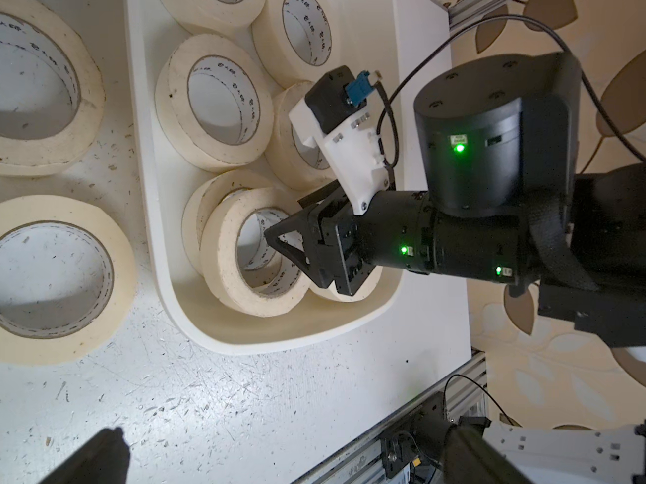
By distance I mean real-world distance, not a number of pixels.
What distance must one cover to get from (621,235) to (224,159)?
0.29 m

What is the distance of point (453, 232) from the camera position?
0.23 metres

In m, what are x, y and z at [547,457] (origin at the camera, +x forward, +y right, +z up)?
(0.378, 0.239, -0.219)

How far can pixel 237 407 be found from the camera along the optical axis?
35.4 cm

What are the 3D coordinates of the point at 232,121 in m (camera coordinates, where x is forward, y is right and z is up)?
(0.369, -0.103, 0.126)

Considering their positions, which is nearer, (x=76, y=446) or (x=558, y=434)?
(x=76, y=446)

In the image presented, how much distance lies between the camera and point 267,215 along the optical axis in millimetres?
337

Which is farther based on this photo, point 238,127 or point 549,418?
point 549,418

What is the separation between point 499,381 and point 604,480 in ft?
1.68

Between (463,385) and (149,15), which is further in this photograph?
(463,385)

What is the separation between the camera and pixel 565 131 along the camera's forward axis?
0.17m

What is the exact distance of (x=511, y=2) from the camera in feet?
2.41

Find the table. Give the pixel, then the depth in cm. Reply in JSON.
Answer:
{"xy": [174, 424], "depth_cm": 30.5}

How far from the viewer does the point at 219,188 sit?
0.31 meters

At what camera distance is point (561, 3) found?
2.239 feet

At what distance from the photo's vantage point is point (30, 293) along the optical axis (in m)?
0.23

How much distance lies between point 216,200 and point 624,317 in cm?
29.1

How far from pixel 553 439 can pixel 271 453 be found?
1.036 ft
